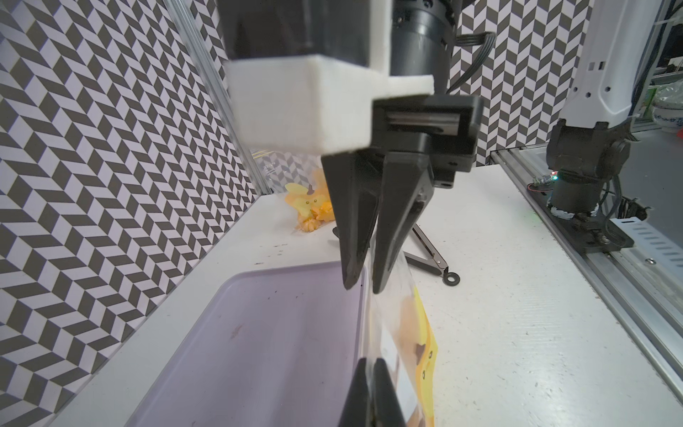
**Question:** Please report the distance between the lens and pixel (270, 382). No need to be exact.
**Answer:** Approximately 29 cm

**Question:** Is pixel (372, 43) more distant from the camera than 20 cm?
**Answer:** No

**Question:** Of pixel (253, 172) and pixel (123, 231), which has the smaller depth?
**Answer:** Pixel (123, 231)

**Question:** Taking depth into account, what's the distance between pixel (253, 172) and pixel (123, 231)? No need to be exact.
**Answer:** Approximately 39 cm

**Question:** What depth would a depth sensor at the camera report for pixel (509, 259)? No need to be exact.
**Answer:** Approximately 36 cm

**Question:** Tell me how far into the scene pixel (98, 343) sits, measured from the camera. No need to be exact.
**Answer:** Approximately 39 cm

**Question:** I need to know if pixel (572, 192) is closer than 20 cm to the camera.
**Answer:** No

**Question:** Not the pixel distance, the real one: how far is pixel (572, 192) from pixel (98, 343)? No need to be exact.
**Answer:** Approximately 79 cm

